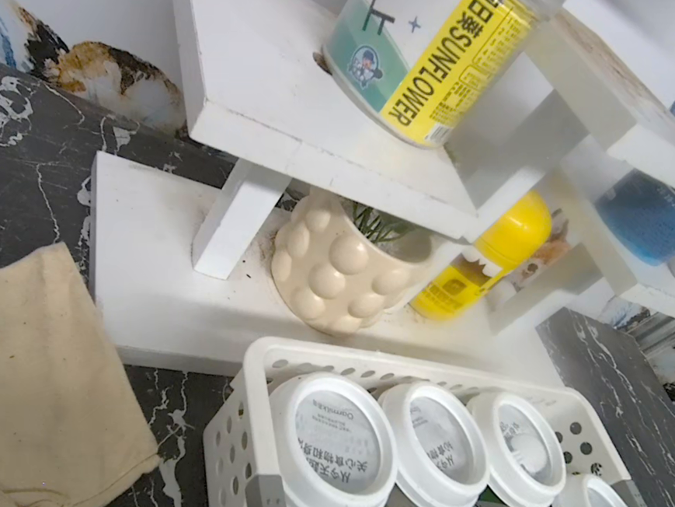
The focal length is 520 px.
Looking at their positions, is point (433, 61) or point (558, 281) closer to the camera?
point (433, 61)

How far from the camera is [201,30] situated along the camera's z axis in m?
0.22

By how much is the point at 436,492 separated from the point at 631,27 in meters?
0.43

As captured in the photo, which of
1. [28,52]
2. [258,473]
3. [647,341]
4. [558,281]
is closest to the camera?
[258,473]

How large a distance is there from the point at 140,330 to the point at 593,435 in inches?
12.51

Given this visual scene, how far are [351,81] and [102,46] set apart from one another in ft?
0.79

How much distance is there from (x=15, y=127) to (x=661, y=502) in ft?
2.17

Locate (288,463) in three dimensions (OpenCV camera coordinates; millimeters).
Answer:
(-23, 87, 222)

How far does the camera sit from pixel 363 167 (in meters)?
0.23

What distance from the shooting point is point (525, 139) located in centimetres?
33.3

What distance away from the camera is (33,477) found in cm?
20.4

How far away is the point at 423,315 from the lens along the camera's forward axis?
1.499 feet

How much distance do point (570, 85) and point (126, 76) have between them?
321mm

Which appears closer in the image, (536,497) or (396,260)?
(536,497)

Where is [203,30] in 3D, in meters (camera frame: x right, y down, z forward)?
(-0.056, -0.084, 0.219)

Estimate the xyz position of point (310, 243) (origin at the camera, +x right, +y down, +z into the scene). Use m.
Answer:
(-0.020, -0.005, 0.341)

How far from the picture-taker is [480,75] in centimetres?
25.9

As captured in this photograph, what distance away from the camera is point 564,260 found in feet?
1.53

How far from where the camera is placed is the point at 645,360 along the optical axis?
784 millimetres

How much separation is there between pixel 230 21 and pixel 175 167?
0.19 m

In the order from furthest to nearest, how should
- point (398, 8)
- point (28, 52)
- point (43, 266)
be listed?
point (28, 52)
point (43, 266)
point (398, 8)

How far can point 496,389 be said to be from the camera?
322mm

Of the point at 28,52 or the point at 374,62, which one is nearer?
the point at 374,62
